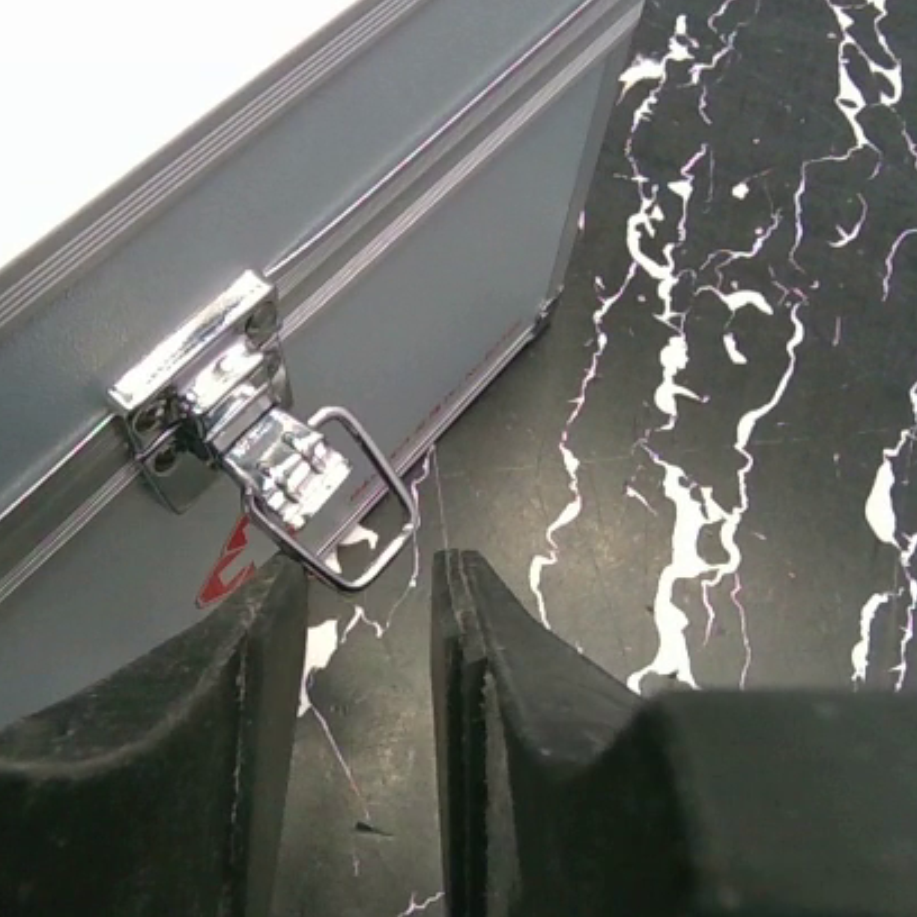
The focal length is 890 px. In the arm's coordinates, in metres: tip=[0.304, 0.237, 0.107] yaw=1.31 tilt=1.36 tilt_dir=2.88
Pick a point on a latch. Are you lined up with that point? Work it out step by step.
Latch: pixel (203, 403)
Where the gripper would land if lowered straight down: (382, 694)
Offset right in the picture ≈ -0.023 m
Offset up in the picture ≈ 0.013 m
Picture right, in the arm's axes = (cos(yaw), sin(yaw)) = (cos(1.31), sin(1.31)) = (0.258, 0.966)
Picture up, in the arm's axes = (-sin(yaw), cos(yaw)) = (-0.966, 0.258)
Move = offset right × picture right + offset up × picture up = -0.023 × (0.258, 0.966) + 0.013 × (-0.966, 0.258) = (-0.018, -0.019) m
Target = tip + move = (0.304, 0.237) + (-0.018, -0.019) = (0.286, 0.218) m
Distance to move = √((-0.018)² + (-0.019)²) = 0.026 m
Lined up (within 0.02 m)? 0.026 ≥ 0.02, so no
